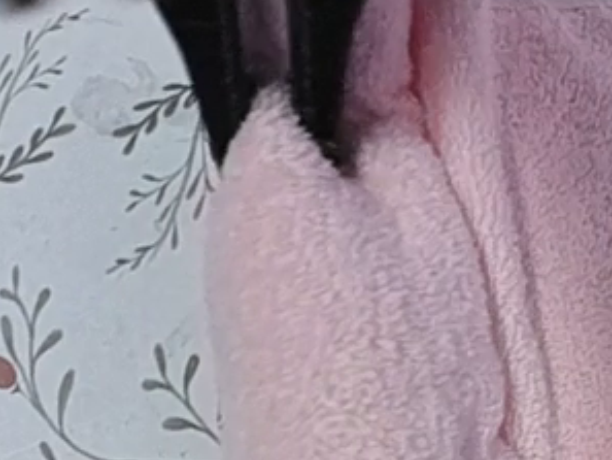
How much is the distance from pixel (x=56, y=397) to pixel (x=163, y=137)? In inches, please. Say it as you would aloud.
three inches
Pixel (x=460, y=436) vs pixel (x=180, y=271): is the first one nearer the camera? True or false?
true
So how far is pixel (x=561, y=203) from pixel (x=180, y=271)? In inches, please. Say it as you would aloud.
four inches
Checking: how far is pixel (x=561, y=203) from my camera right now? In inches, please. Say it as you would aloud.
six inches
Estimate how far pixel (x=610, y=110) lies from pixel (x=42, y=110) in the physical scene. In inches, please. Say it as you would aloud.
six inches
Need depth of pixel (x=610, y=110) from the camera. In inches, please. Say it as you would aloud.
seven inches
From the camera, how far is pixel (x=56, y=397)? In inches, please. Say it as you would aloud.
six inches
